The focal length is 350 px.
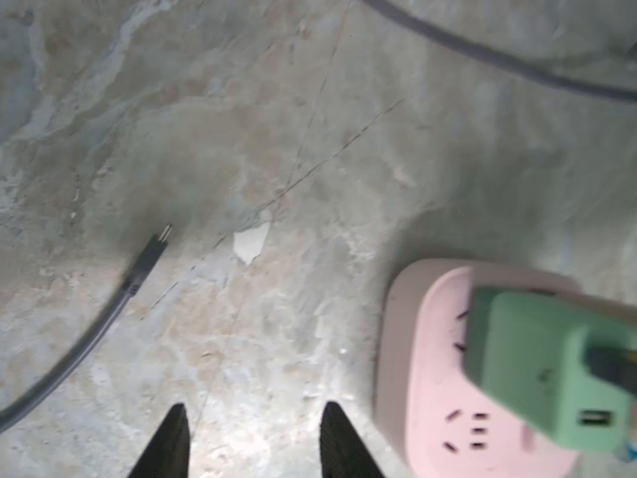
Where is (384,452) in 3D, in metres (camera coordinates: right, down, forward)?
(0.032, 0.105, 0.199)

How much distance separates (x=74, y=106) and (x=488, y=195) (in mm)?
211

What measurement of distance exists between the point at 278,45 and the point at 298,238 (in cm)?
8.7

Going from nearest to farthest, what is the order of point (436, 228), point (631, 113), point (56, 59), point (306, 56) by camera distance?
point (56, 59) < point (306, 56) < point (436, 228) < point (631, 113)

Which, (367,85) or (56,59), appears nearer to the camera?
(56,59)

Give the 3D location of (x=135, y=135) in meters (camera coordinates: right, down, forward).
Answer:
(-0.082, -0.043, 0.142)

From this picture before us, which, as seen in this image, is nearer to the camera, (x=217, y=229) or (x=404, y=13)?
(x=217, y=229)

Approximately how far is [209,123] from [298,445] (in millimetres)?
155

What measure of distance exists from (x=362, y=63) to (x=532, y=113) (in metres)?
0.102

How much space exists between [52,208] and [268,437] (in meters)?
0.143

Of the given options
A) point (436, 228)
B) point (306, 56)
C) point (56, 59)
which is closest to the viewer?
point (56, 59)

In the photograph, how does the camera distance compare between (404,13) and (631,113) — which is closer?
(404,13)

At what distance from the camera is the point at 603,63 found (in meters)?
0.228

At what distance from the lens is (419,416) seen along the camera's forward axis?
0.561ft

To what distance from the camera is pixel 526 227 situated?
0.216 metres

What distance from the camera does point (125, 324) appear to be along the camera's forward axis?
0.484 feet

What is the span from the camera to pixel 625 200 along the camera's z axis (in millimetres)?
240

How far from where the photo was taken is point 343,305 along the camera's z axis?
0.601 feet

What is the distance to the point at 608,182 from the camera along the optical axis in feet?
0.770

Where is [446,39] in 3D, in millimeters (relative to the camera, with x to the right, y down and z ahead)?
(65, -98, 192)

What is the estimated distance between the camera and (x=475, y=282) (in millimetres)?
172

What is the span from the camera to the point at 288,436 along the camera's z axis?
179 millimetres

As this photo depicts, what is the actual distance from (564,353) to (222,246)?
132 mm
